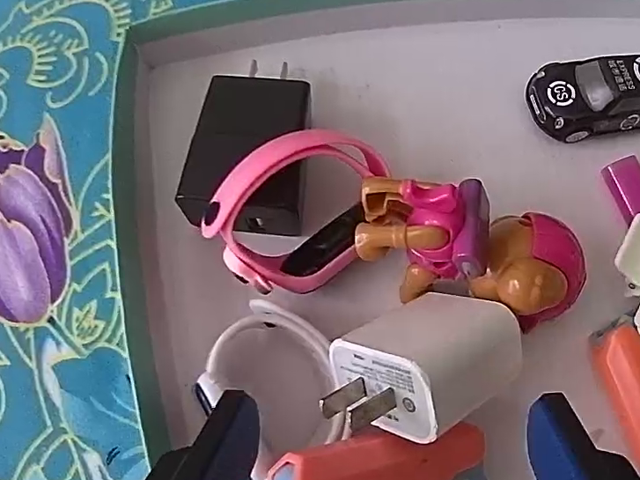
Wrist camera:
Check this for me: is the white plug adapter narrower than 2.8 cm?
No.
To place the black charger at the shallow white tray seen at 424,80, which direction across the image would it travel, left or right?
Right.
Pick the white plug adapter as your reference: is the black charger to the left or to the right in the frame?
Left.
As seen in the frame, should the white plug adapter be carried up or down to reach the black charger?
Up.
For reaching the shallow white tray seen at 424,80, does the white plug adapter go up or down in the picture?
Up.
